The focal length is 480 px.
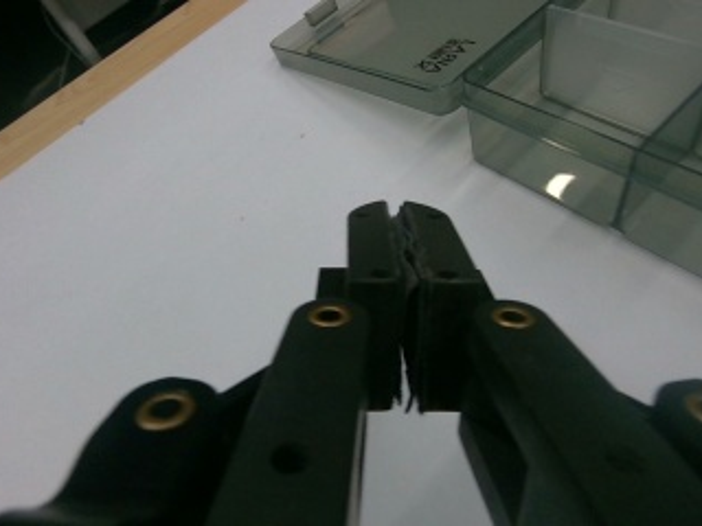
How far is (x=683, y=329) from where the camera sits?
14.1 centimetres

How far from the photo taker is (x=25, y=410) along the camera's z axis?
7.29 inches

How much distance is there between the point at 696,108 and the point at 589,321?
0.07 m

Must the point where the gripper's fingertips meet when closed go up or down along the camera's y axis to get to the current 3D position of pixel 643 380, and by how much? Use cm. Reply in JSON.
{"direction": "down", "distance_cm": 2.8}

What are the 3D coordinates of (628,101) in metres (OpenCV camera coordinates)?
(0.103, -0.060, 0.173)

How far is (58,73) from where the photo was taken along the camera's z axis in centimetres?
155.3

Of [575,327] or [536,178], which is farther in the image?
[536,178]

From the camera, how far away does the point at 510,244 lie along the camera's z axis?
0.17 metres

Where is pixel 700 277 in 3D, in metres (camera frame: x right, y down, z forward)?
(0.111, 0.005, 0.147)

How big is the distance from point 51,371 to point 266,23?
0.24 metres

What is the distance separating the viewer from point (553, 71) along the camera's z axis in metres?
0.19

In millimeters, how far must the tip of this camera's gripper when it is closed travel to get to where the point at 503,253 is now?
73

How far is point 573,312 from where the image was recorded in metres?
0.15

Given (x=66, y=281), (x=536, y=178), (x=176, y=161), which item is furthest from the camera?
(x=176, y=161)

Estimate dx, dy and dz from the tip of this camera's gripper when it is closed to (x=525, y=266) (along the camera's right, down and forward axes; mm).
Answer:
(48, -5, 53)

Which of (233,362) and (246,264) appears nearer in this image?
(233,362)

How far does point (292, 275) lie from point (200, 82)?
0.532ft

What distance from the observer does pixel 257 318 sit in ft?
0.59

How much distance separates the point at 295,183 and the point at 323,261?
4.8 cm

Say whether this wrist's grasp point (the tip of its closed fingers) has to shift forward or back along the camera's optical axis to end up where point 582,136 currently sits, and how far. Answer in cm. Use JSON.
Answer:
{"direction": "forward", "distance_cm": 2.7}

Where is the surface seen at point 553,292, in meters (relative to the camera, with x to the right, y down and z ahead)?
(0.068, 0.010, 0.157)

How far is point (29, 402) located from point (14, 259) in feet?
0.28

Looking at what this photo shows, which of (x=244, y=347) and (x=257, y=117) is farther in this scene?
(x=257, y=117)

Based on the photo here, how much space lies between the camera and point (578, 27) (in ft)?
0.55

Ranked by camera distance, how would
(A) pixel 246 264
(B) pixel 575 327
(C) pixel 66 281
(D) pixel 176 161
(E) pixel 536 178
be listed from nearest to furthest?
(B) pixel 575 327
(E) pixel 536 178
(A) pixel 246 264
(C) pixel 66 281
(D) pixel 176 161

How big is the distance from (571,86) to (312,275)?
0.417ft

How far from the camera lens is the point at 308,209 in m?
0.21
